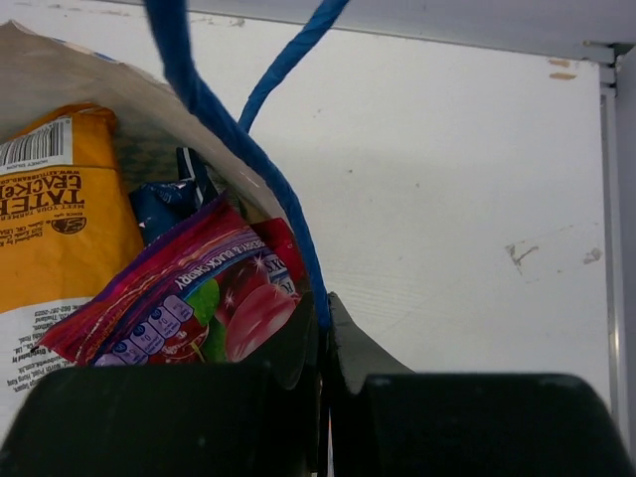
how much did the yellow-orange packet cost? Can't tell from the photo
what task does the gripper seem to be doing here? Gripping a bag by its handle
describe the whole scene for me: A black two-finger gripper is closed around a twisted blue handle over a scuffed white surface. On the left is an open paper-like bag holding snack-style packets, including a yellow-orange one and a purple-pink one with fruit pictures. The right side of the surface is mostly empty, with a grey edge beyond it.
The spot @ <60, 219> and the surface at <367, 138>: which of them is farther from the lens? the surface at <367, 138>
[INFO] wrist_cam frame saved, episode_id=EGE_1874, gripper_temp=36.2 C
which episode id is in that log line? The episode id is EGE_1874.
